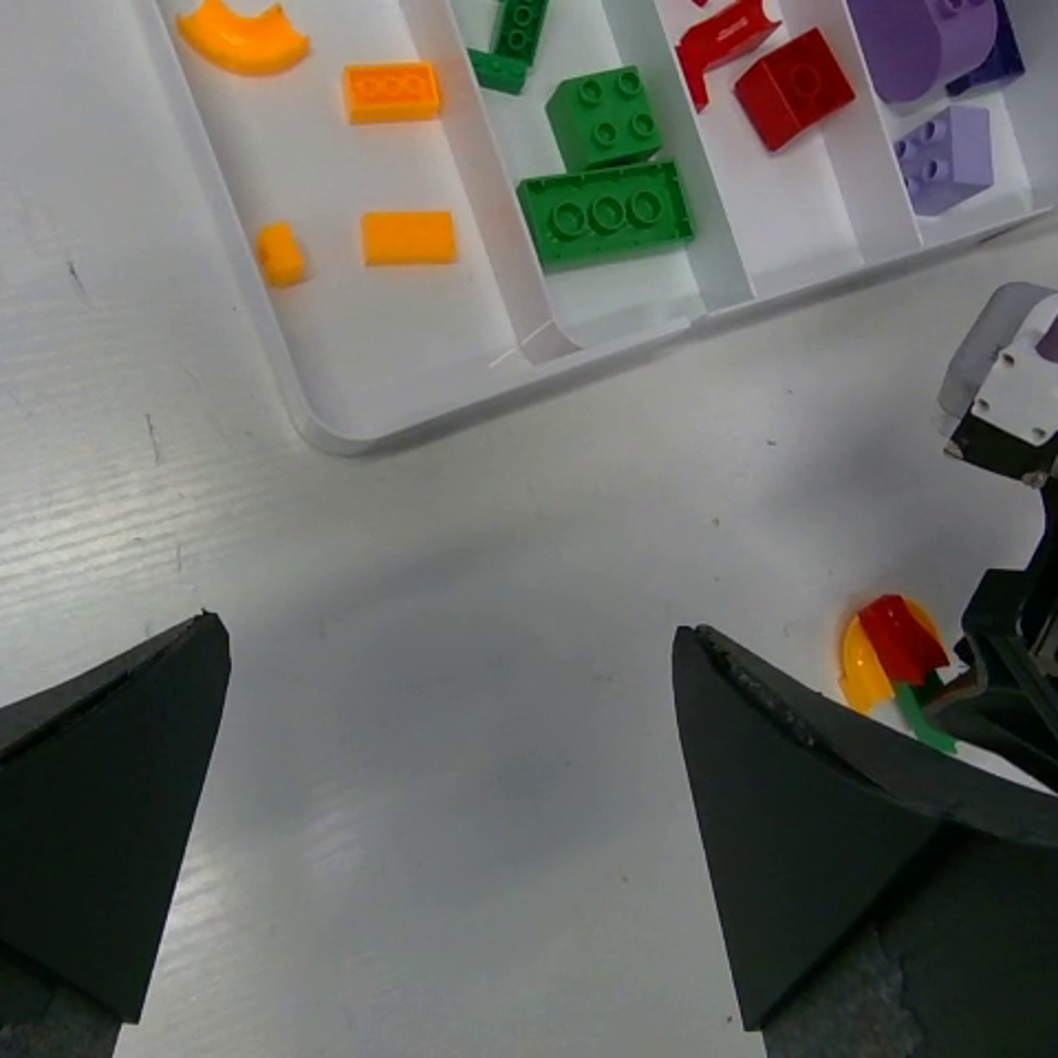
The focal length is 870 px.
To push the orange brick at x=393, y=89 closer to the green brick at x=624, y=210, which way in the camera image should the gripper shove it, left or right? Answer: Right
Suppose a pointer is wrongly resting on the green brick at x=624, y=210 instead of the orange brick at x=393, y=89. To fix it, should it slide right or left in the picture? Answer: Left
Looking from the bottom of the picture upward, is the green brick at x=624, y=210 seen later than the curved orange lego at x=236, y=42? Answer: No
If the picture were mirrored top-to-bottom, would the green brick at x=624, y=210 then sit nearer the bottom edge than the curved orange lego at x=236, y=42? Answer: No
